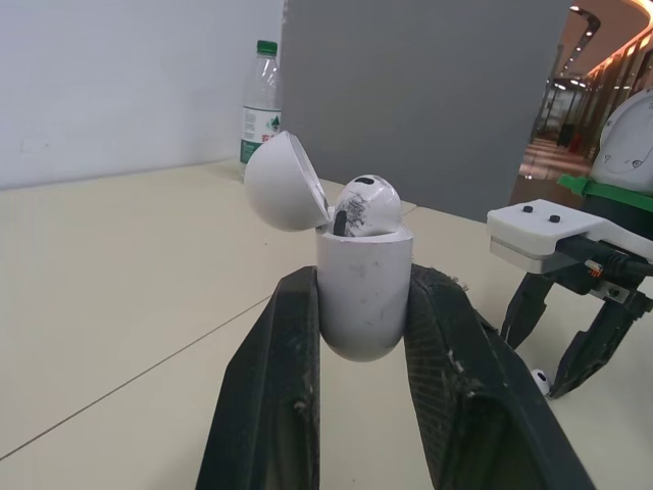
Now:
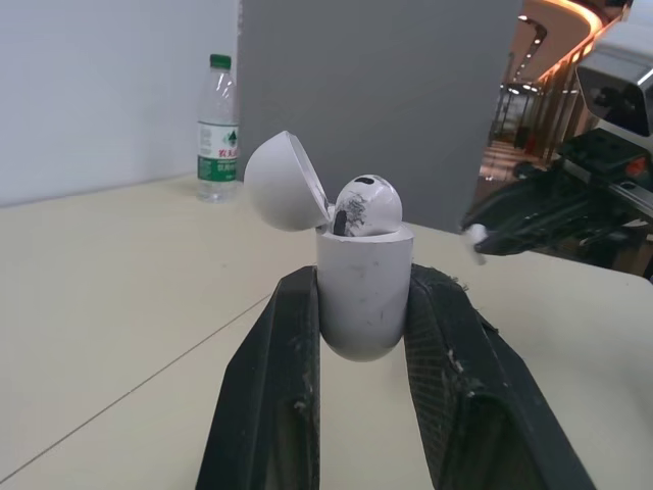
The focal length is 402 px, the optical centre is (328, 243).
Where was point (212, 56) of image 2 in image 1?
[259, 42]
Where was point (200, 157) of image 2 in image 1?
[243, 141]
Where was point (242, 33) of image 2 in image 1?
[287, 21]
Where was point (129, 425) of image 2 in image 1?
[180, 378]
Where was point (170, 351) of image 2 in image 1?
[216, 317]
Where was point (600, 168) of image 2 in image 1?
moved
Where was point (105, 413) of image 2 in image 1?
[159, 367]
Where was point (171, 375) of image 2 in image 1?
[217, 338]
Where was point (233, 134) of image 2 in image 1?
[276, 119]
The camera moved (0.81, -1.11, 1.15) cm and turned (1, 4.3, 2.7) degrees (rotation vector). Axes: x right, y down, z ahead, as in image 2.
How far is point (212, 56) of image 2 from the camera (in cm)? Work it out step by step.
Match in image 1: (259, 42)
Lens distortion: small
Corrected for the turn = (259, 42) rotated by (-1, -4.3, -2.7) degrees = (219, 52)
Parallax in x = 219 - 212 = 7 px, too small to triangulate
Depth ~ 58.0 cm
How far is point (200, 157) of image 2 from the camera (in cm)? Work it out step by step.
Match in image 1: (243, 141)
Lens distortion: small
Corrected for the turn = (243, 141) rotated by (-1, -4.3, -2.7) degrees = (207, 151)
Parallax in x = 207 - 200 = 7 px, too small to triangulate
Depth ~ 62.0 cm
